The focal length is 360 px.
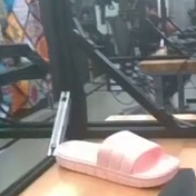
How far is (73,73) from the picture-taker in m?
0.813

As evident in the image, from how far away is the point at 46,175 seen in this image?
2.170 feet

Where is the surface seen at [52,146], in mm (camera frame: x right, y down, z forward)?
(-88, 99, 756)

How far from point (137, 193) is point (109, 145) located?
0.310 ft

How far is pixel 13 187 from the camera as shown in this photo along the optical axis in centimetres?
62.1

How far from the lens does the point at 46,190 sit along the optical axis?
59.7 centimetres

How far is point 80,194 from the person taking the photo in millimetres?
568

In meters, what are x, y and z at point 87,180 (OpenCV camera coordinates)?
(-0.016, 0.139, 0.612)

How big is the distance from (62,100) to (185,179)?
728 millimetres

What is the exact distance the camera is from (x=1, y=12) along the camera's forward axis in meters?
4.102

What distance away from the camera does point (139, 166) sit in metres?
0.561

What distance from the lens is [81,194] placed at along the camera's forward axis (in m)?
0.567

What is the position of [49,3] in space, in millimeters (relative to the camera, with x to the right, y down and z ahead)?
(-94, -191, 790)

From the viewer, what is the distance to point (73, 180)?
2.036ft
